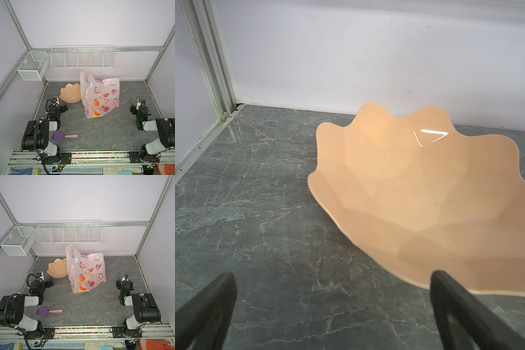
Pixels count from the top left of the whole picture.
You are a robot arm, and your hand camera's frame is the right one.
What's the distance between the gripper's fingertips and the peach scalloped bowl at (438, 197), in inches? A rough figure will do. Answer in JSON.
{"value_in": 9}

